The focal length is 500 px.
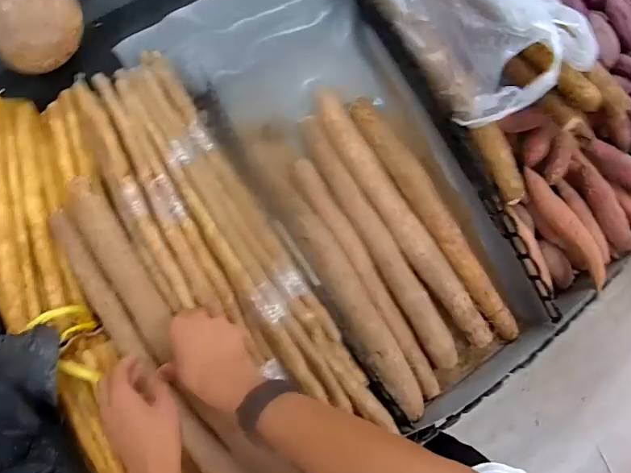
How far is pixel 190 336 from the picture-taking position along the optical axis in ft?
1.657

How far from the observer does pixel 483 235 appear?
79.8cm

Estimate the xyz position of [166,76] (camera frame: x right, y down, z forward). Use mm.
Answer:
(-213, -230, 667)

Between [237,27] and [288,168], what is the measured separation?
25.1 cm

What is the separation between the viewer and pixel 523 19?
57.8 cm

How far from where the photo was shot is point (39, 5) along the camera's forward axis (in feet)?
1.846

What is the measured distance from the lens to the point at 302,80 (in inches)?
30.01

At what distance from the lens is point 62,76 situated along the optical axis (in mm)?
678

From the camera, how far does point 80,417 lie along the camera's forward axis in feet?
1.748

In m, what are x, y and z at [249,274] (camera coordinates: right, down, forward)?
(-0.079, 0.046, 0.597)

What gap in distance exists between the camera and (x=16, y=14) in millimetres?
563

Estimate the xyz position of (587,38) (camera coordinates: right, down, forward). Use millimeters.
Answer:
(385, -266, 579)

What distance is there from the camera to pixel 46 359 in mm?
483
